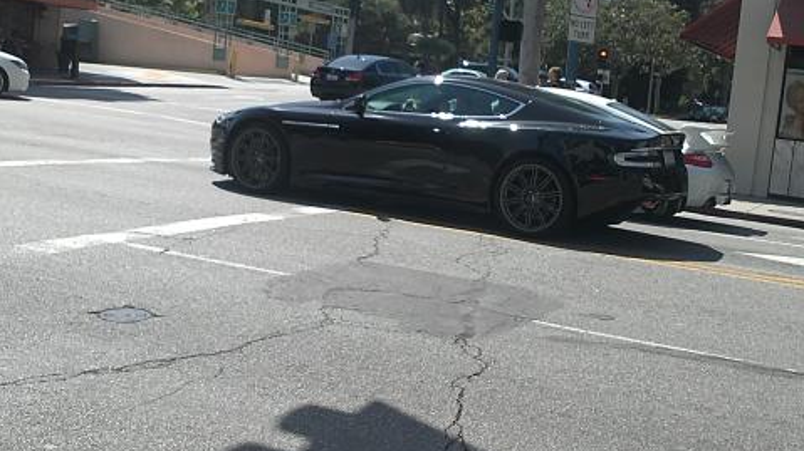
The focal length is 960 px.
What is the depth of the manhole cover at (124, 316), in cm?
552.7
